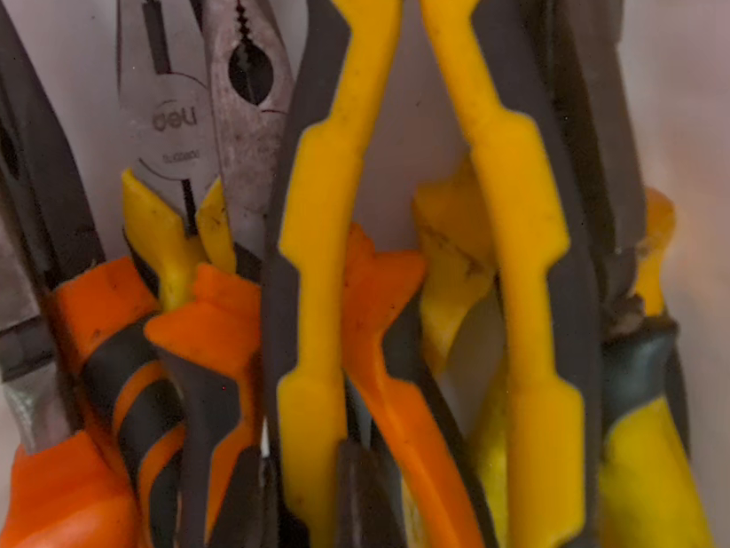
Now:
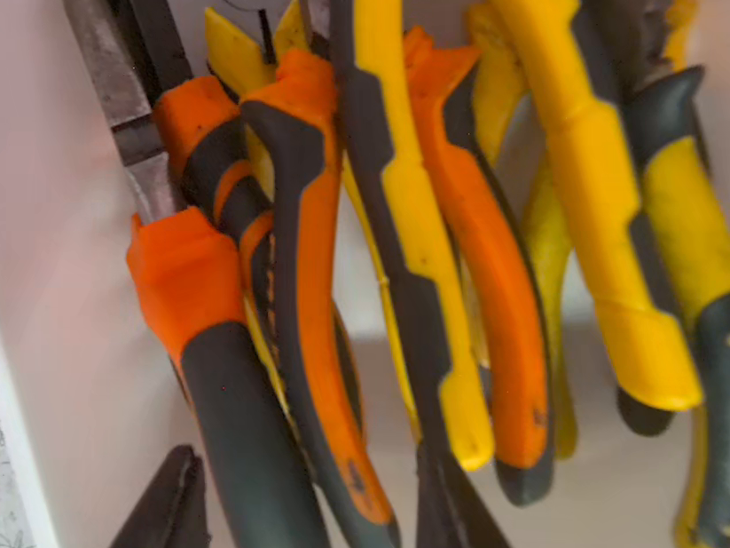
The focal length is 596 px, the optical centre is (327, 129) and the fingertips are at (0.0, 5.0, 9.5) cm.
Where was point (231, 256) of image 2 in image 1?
[123, 500]
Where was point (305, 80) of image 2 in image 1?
[221, 310]
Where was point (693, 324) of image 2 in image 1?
out of view
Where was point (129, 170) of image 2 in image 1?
[8, 386]
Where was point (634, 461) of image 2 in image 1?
out of view
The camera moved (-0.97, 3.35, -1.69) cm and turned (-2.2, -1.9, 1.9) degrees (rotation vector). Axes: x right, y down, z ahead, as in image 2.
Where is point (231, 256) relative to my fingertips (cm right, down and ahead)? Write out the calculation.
Same point in image 1: (123, 500)
Lens distortion: small
Corrected for the turn = (123, 500) rotated by (2.2, 1.9, -1.9) degrees = (161, 471)
Parallax in y = 471 - 256 = 215 px
Pixels from centre = 471 - 129 = 342 px
Depth = (focal length * move down - pixels from centre * move ahead) / parallax = (596 * 3.35 - 342 * (-1.69)) / 215 = (1996.6 - (-577.98)) / 215 = 2574.58 / 215 = 12.0 cm
Right of the camera ≈ -1.9 cm
Down from the camera ≈ 2.4 cm
Offset = (right, down, depth) - fingertips = (-1.9, 2.4, 12.0) - (0.0, 5.0, 9.5) = (-1.9, -2.6, 2.5) cm
Would the fingertips close on that exact spot? no
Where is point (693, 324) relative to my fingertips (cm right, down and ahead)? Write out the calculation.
Same point in image 1: out of view, so can't triangulate
Estimated depth ≈ 11.0 cm
Right of the camera ≈ 6.8 cm
Down from the camera ≈ 3.4 cm
Offset = (right, down, depth) - fingertips = (6.8, 3.4, 11.0) - (0.0, 5.0, 9.5) = (6.8, -1.6, 1.5) cm
Would the fingertips close on that exact spot? no
